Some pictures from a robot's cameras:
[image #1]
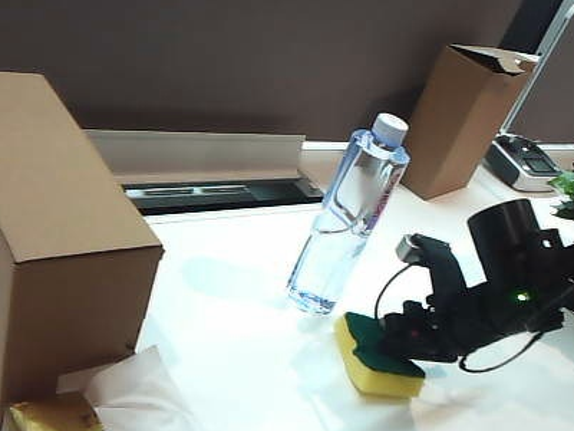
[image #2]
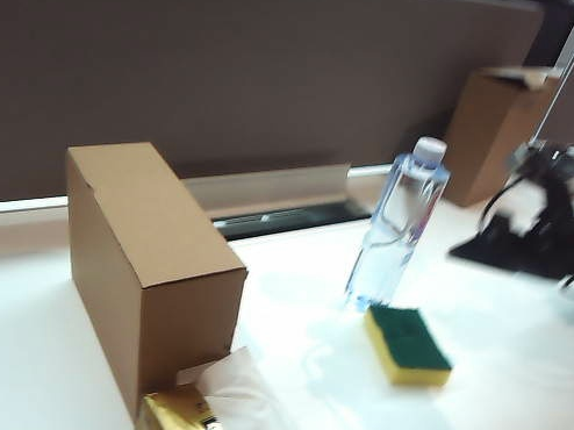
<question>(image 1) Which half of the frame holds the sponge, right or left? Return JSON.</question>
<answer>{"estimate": "right"}</answer>
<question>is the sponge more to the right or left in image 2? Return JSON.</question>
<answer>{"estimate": "right"}</answer>
